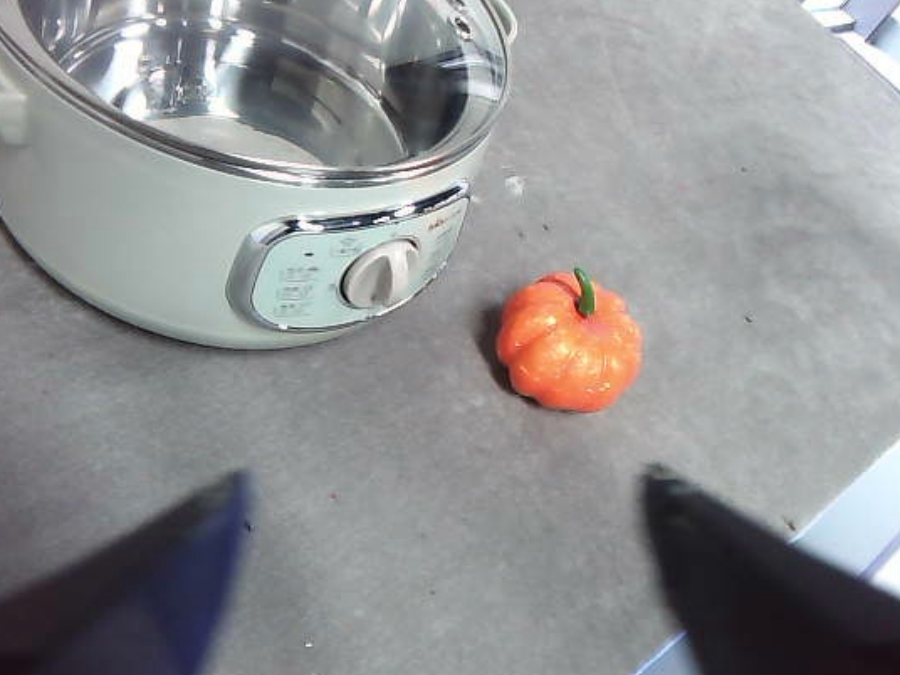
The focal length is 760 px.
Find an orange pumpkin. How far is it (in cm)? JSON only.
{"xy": [571, 341], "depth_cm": 42.3}
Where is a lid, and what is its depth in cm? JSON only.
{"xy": [365, 76], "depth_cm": 45.9}
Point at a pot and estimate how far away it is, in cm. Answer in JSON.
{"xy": [245, 115], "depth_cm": 48.8}
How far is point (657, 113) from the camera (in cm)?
68.3
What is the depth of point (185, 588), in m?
0.105
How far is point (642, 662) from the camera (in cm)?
37.6
